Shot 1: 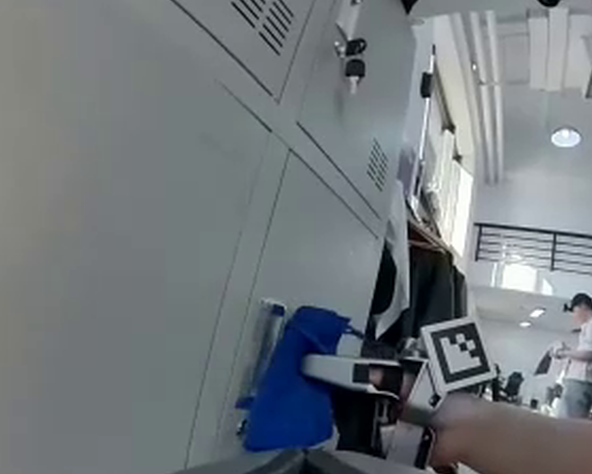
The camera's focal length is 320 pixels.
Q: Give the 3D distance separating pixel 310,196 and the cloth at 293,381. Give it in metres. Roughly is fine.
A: 0.20 m
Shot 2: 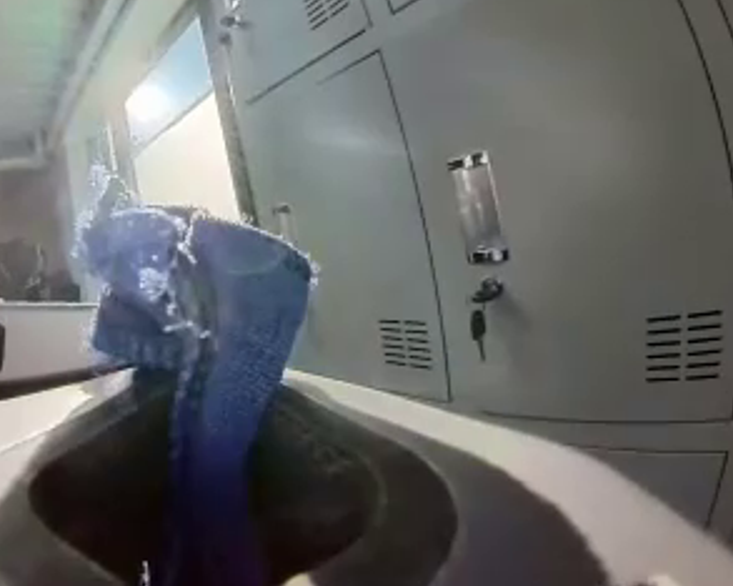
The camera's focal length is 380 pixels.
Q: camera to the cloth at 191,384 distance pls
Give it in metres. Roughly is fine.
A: 0.08 m
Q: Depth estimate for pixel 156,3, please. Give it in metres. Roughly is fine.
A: 1.50 m
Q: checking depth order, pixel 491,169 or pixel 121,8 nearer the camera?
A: Pixel 491,169
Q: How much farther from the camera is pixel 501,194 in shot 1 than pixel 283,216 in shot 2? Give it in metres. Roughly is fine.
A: 3.76 m
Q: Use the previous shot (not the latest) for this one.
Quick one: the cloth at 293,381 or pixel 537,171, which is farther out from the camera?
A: Pixel 537,171
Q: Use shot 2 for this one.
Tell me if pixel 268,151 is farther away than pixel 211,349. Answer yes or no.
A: Yes
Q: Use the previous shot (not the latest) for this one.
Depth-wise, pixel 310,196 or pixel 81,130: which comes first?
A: Pixel 81,130
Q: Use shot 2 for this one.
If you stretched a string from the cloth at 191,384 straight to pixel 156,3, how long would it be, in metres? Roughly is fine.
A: 2.43 m
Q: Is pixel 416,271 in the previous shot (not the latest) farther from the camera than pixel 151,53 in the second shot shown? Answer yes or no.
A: No
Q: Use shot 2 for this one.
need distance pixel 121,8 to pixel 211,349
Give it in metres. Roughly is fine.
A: 2.54 m
